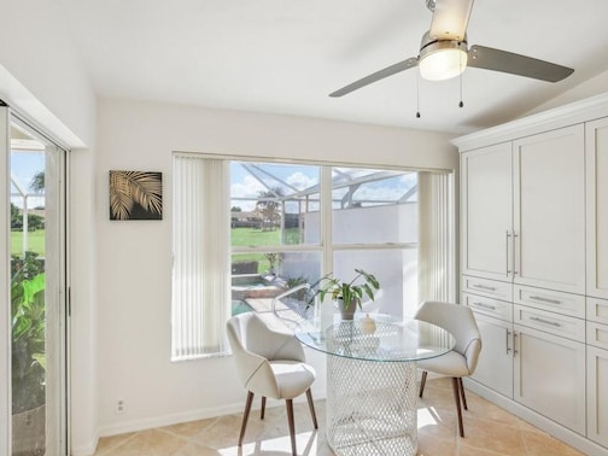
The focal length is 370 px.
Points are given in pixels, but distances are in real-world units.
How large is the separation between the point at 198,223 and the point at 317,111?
1314mm

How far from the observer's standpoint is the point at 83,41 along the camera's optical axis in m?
1.92

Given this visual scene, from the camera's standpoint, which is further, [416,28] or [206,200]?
[206,200]

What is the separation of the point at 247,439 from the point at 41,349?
1.45 m

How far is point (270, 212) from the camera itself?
10.2 ft

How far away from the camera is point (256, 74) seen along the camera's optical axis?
7.81 feet

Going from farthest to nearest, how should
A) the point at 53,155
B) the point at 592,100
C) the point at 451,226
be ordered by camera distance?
the point at 451,226, the point at 592,100, the point at 53,155

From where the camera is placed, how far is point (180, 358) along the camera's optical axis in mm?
2770

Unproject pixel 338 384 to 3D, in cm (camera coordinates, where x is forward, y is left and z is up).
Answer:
(248, -22, -103)

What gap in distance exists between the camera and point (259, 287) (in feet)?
10.2

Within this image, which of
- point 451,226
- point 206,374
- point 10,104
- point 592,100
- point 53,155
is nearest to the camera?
point 10,104

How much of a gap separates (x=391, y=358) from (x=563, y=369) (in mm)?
1471

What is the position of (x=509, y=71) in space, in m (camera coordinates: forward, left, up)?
(1.66, -0.90, 0.69)

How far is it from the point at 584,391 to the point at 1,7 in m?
3.58

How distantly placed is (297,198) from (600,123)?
6.98 ft

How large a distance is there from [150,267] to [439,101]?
257 cm

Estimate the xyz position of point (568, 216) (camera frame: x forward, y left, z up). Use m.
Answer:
(2.63, -1.80, 0.08)

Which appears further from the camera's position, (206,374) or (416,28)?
(206,374)

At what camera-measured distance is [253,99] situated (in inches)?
107

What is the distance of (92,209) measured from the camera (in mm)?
2310

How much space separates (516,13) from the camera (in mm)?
2028

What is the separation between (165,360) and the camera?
8.91 ft

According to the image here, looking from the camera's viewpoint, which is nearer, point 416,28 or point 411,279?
point 416,28
